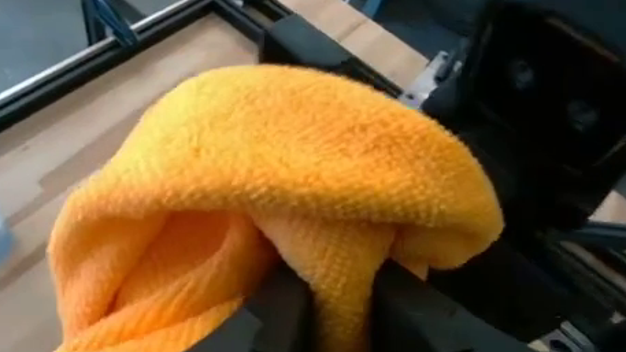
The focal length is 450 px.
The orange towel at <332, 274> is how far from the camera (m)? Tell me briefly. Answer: I'd estimate 0.085 metres.
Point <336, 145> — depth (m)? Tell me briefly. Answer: I'd say 0.086 metres.
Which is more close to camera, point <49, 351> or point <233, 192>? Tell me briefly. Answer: Point <233, 192> is nearer the lens.
